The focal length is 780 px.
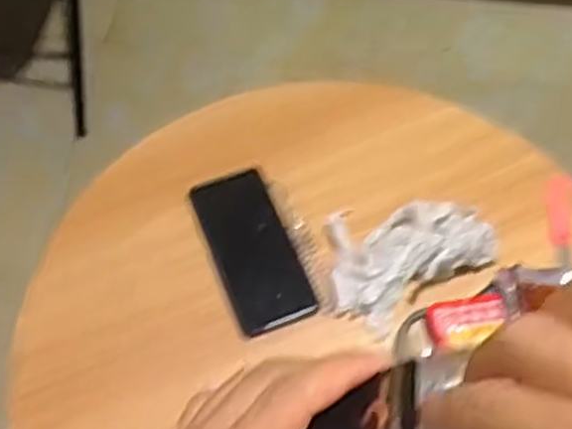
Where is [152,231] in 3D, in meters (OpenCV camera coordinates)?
(-0.127, 0.017, 0.732)

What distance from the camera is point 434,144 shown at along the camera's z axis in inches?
31.72

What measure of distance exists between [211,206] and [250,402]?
1.592 ft

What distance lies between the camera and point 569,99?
1.697 metres

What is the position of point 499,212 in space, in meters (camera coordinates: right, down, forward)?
(0.202, -0.001, 0.753)

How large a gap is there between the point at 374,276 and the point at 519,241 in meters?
0.145

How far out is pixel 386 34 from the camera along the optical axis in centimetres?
177.7

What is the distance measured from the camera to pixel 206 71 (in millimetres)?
1719

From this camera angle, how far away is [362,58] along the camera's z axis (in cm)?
178.4

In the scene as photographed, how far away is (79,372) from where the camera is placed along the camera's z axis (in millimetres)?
662

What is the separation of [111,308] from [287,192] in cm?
20.5

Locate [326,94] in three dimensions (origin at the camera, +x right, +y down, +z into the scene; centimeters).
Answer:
(4.2, -12.8, 85.2)

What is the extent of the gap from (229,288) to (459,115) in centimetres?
31.2

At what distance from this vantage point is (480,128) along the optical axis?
2.676 ft

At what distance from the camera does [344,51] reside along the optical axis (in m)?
1.782

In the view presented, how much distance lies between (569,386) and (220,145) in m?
0.610

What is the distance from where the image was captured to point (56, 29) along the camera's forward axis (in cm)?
173.3

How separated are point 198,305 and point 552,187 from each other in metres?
0.360
